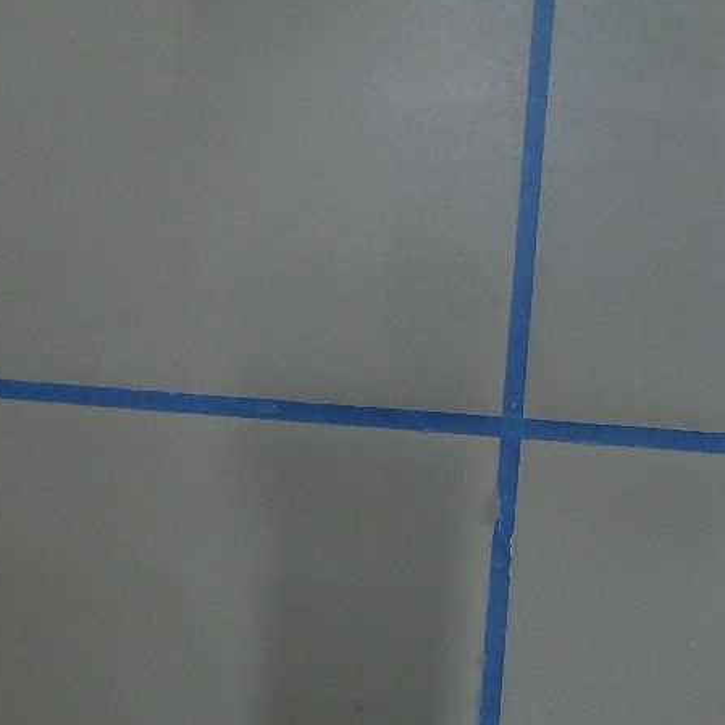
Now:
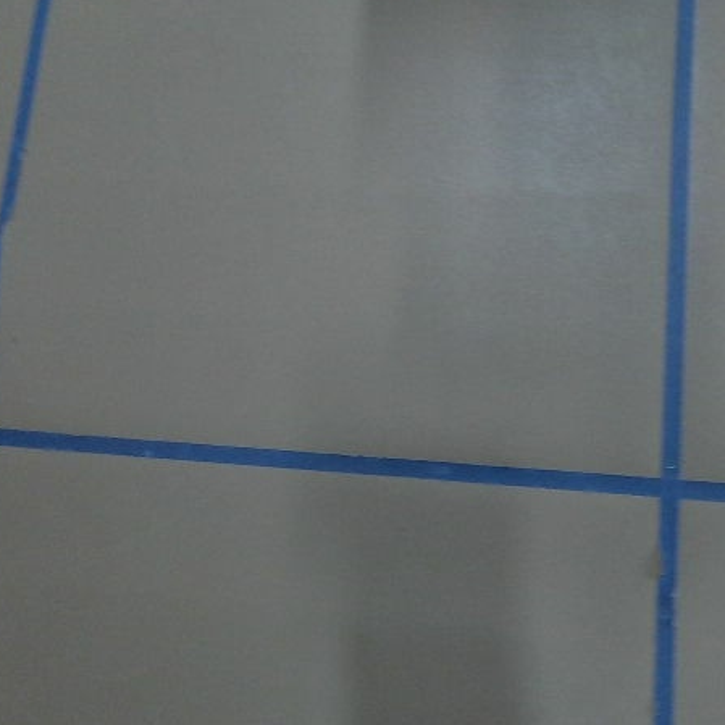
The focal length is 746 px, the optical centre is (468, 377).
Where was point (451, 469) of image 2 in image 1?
[277, 405]
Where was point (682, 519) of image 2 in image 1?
[523, 460]
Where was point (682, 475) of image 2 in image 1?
[525, 414]
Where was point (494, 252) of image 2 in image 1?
[331, 165]
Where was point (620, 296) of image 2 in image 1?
[467, 216]
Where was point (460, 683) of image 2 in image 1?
[282, 634]
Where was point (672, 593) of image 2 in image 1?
[509, 540]
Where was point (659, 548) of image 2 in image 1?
[498, 492]
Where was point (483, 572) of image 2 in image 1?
[309, 516]
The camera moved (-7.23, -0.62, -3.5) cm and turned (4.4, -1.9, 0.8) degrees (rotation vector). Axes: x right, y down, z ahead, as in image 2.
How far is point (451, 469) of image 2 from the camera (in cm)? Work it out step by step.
Match in image 1: (277, 405)
Lens distortion: small
Corrected for the turn = (277, 405) rotated by (-4.4, 1.9, -0.8) degrees = (303, 465)
Shift in x = 303 − 451 = -148 px
Pixels from centre = 303 − 468 = -165 px
Depth = (focal length × move right − pixels from centre × move ahead) ÷ shift = (746 × (-7.23) − (-165) × (-3.5)) ÷ (-148) = (-5393.58 − 577.5) ÷ (-148) = -5971.08 ÷ (-148) = 40.3 cm
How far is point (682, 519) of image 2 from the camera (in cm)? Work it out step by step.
Match in image 1: (523, 460)
Lens distortion: small
Corrected for the turn = (523, 460) rotated by (-4.4, 1.9, -0.8) degrees = (550, 518)
Shift in x = 550 − 682 = -132 px
Pixels from centre = 550 − 468 = 82 px
Depth = (focal length × move right − pixels from centre × move ahead) ÷ shift = (746 × (-7.23) − 82 × (-3.5)) ÷ (-132) = (-5393.58 − (-287)) ÷ (-132) = -5106.58 ÷ (-132) = 38.7 cm
